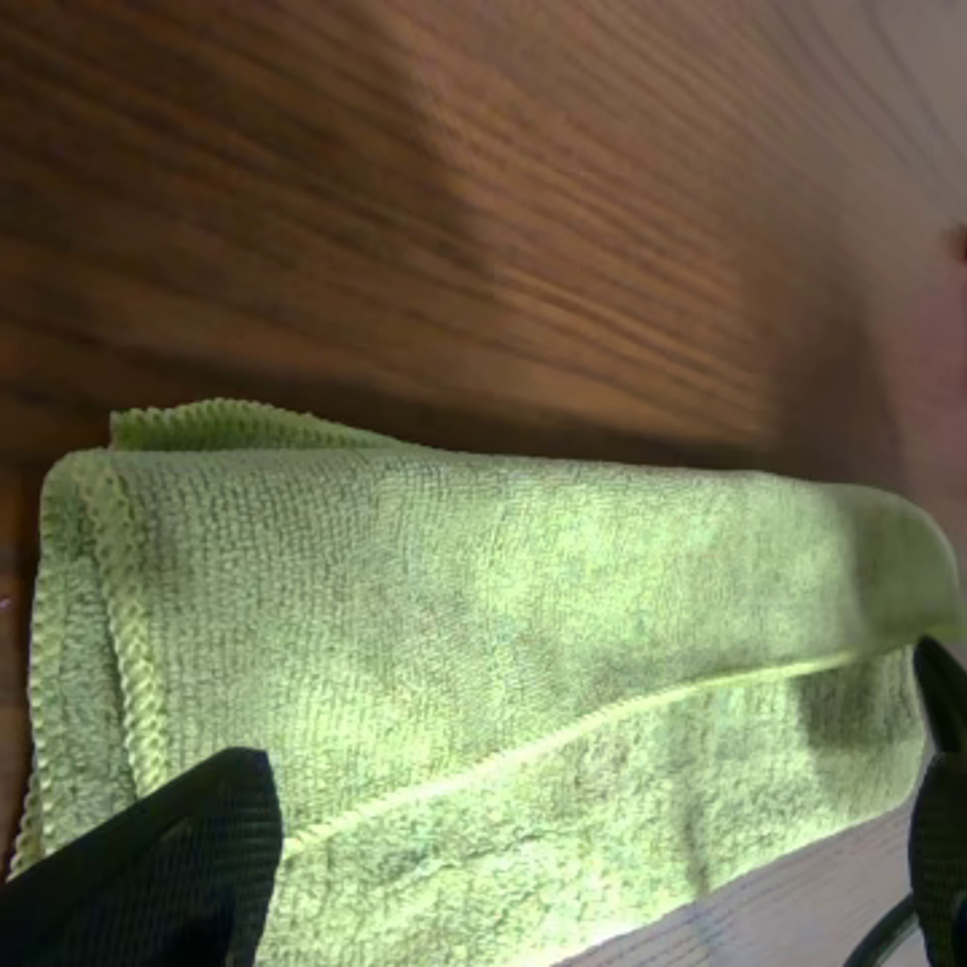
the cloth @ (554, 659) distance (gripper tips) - 0.098 m
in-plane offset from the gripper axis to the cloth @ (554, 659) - left: 0.006 m / down: 0.047 m
